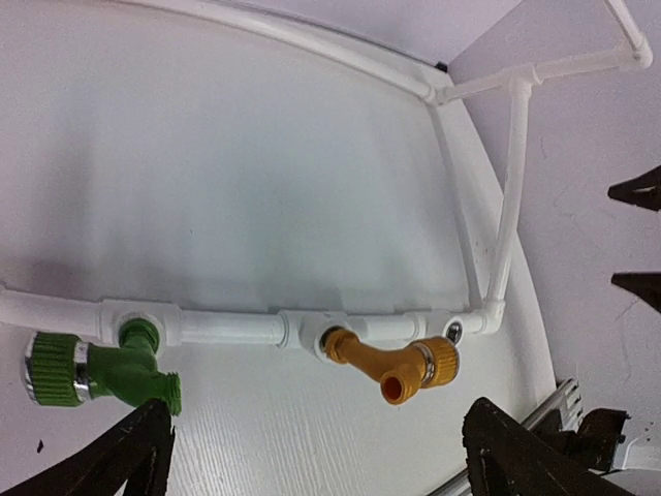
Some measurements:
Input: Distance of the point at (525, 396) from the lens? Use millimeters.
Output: 463 millimeters.
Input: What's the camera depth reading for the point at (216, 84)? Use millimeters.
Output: 378 millimeters.
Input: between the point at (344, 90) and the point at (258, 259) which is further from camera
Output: The point at (344, 90).
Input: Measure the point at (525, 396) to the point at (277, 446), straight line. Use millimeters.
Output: 418 millimeters.
